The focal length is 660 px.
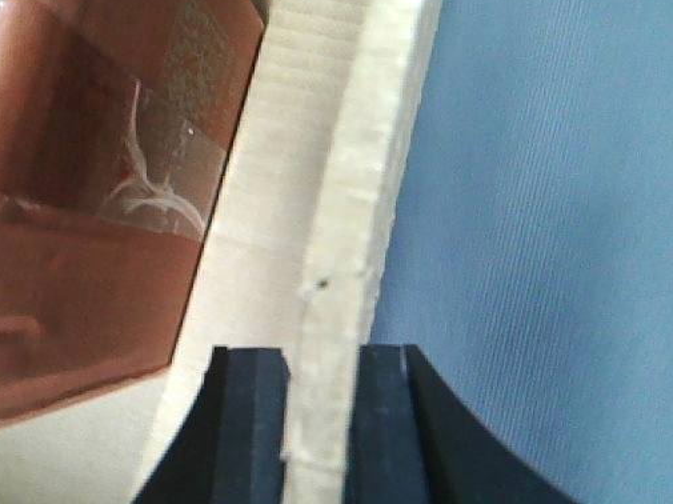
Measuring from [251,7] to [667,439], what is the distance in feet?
0.878

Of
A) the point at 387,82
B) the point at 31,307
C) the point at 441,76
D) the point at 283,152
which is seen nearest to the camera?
the point at 387,82

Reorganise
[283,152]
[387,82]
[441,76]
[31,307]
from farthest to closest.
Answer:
[441,76] > [283,152] > [31,307] > [387,82]

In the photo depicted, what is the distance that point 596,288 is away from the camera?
0.330 metres

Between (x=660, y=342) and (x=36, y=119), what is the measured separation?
0.293m

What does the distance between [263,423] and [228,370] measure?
1.4 centimetres

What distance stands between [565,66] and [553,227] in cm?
8.8

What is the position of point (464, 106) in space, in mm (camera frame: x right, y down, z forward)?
(66, -75, 338)

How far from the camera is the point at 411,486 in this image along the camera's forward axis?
8.4cm

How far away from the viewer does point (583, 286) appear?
331 millimetres

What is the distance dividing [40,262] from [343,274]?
0.339ft

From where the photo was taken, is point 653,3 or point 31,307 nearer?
point 31,307

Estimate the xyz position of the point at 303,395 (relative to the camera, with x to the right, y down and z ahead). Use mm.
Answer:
(-4, 18, 86)

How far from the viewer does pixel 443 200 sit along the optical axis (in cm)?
32.9

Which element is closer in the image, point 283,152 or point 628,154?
point 283,152

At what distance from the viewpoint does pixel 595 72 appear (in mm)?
350

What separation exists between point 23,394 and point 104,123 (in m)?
0.071

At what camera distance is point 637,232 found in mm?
333

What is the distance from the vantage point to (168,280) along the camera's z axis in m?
0.238

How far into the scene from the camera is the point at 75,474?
0.871ft

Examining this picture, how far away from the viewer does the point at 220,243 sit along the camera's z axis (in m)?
0.268

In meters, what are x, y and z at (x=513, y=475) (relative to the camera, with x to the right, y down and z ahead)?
(0.021, 0.026, 0.079)

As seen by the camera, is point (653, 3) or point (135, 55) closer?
point (135, 55)
